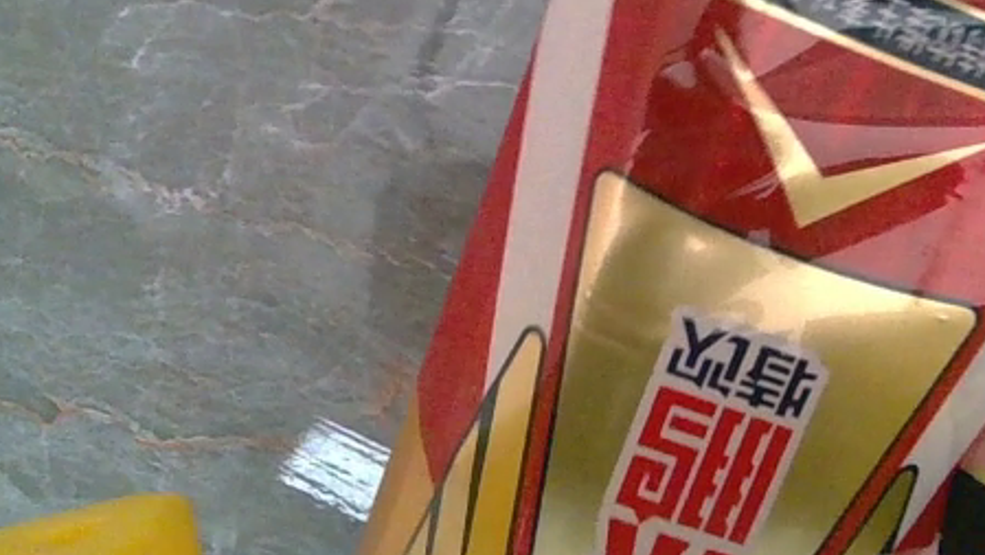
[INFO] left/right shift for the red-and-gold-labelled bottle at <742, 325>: Right: 16 millimetres
